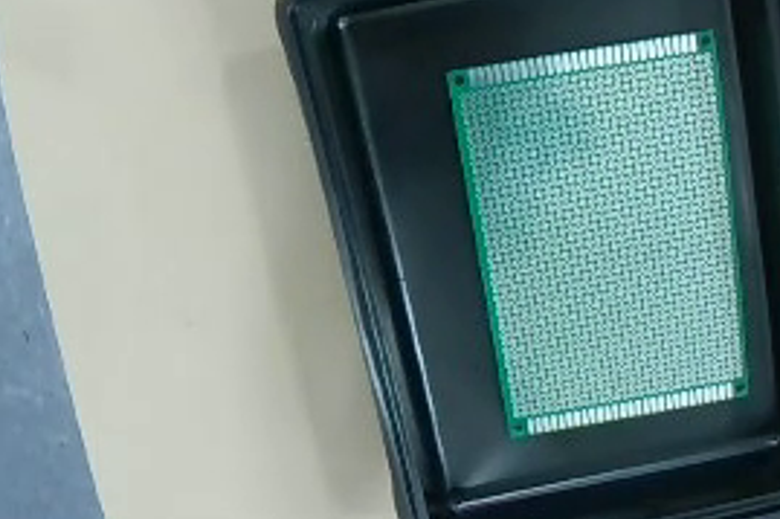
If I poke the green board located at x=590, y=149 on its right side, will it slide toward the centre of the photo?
yes
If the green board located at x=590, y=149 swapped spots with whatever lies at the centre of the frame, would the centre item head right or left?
right
